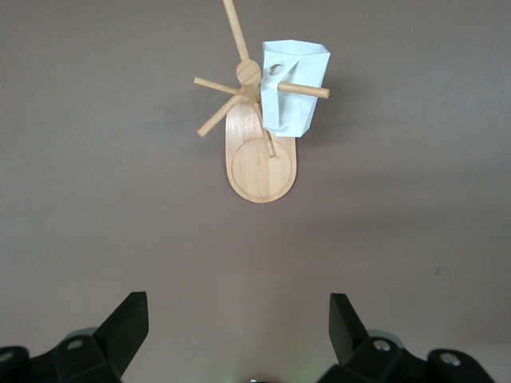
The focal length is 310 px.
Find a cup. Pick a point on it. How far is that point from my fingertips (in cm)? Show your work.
Where the fingertips would meet: pixel (238, 311), depth ≈ 16.4 cm
Cup: pixel (298, 112), depth ≈ 38.2 cm
Forward = object depth - fingertip depth = 38.2 - 16.4 = 21.8 cm
Right of the fingertips ≈ 6.0 cm
Down from the fingertips ≈ -16.4 cm
Total distance = sqrt(forward^2 + right^2 + down^2) = sqrt(21.8^2 + 6.0^2 + (-16.4)^2) = 27.9 cm
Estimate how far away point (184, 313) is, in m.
0.675
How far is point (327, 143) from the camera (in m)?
0.604
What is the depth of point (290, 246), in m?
0.641
